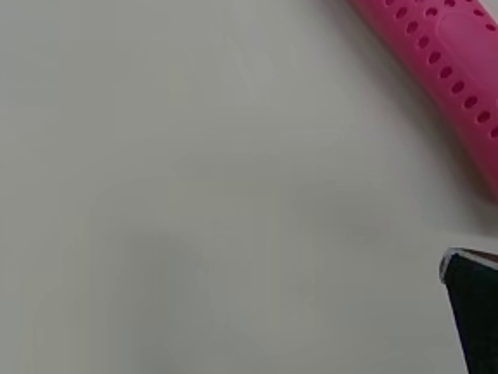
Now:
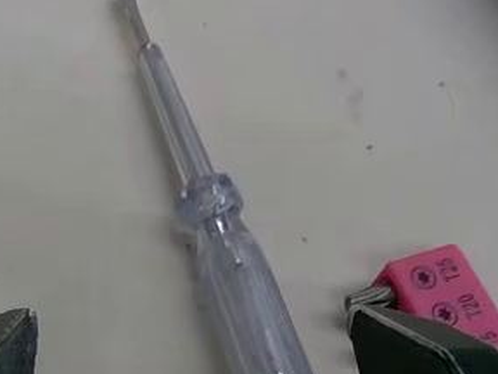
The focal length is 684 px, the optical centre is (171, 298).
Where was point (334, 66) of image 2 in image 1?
out of view
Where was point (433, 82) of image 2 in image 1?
out of view
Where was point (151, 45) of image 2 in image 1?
out of view
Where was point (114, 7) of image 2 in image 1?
out of view
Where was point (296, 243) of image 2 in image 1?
out of view
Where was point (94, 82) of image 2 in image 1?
out of view
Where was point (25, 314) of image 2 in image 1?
on the gripper
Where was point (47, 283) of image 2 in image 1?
out of view
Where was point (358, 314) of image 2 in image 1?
on the gripper
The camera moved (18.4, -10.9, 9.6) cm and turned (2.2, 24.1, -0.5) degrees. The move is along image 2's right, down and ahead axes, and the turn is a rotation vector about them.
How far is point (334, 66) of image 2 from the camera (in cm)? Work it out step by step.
In image 1: out of view, so can't triangulate
Estimated depth: about 16.1 cm
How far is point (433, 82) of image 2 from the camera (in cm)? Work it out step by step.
In image 1: out of view, so can't triangulate
Estimated depth: about 15.9 cm
